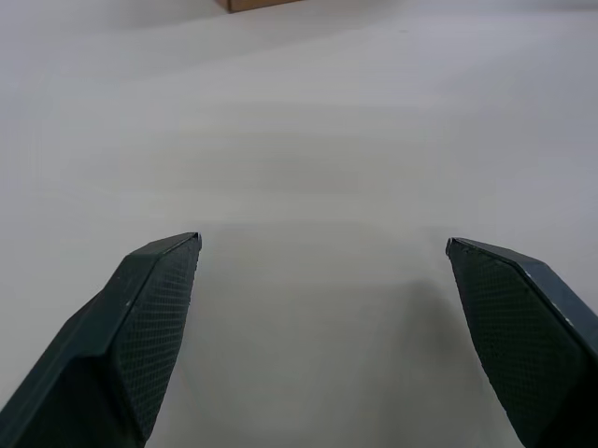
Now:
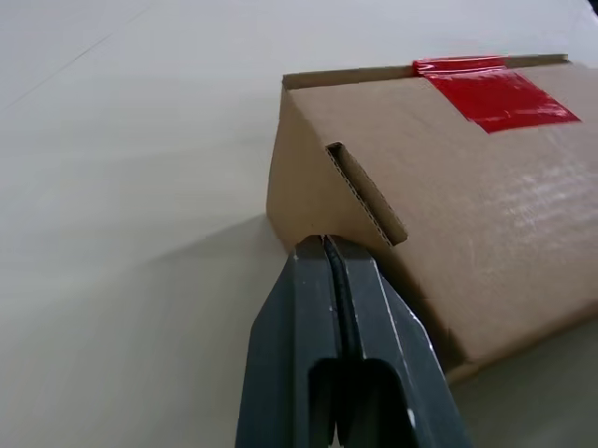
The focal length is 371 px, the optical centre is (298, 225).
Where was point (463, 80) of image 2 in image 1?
out of view
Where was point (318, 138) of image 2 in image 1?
out of view
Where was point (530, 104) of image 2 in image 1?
out of view
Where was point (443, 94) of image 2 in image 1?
out of view
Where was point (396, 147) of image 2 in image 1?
out of view
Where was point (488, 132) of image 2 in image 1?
out of view
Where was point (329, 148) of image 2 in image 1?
out of view
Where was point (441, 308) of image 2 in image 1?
out of view
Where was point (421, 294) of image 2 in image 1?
out of view
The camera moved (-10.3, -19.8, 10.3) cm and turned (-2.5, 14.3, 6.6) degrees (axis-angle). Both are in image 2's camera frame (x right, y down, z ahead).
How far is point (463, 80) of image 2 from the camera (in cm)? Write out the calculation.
Same point in image 1: out of view, so can't triangulate
Depth by eye ≈ 13.5 cm
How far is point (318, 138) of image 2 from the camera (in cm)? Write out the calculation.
Same point in image 1: out of view, so can't triangulate
Depth by eye ≈ 9.9 cm
